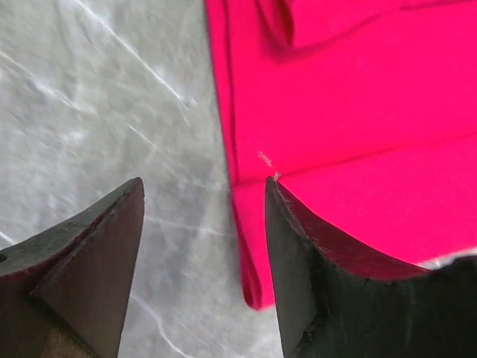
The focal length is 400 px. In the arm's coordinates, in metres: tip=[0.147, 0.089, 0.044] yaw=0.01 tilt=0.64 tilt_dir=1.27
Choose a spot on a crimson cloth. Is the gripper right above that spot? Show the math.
Crimson cloth: pixel (406, 139)
Spot straight below the gripper: (186, 157)
Gap right in the picture ≈ 0.115 m
Gap up in the picture ≈ 0.002 m
Picture right, in the arm's axes = (cos(yaw), sin(yaw)) = (cos(0.01), sin(0.01)) = (1.000, 0.010)
Picture up, in the arm's axes = (-sin(yaw), cos(yaw)) = (-0.010, 1.000)
Move = gap right · picture right + gap up · picture up = 0.115 · (1.000, 0.010) + 0.002 · (-0.010, 1.000) = (0.115, 0.003) m
Target = tip + move = (0.147, 0.089) + (0.115, 0.003) = (0.262, 0.092) m
Length of the move = √(0.115² + 0.003²) = 0.115 m
Lined up (within 0.02 m)? 0.115 ≥ 0.02, so no
